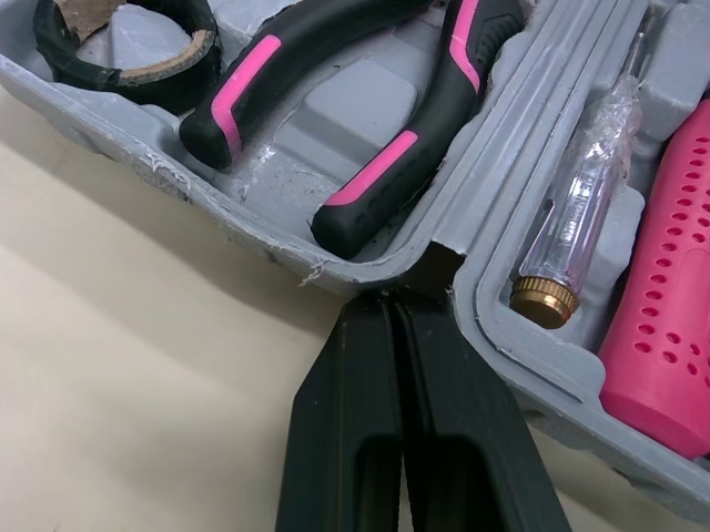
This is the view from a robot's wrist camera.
Question: distance camera point (90, 397)
[cm] Format: JSON
Answer: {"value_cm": 8.5}

Question: Distance of point (50, 305) from the lens? [cm] Format: JSON
Answer: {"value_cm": 9.1}

Question: camera to point (22, 497) longer than camera to point (302, 124)? Format: JSON
Answer: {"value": false}

Question: How far away from the viewer does point (199, 310) sit? [cm] Format: JSON
Answer: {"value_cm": 9.4}

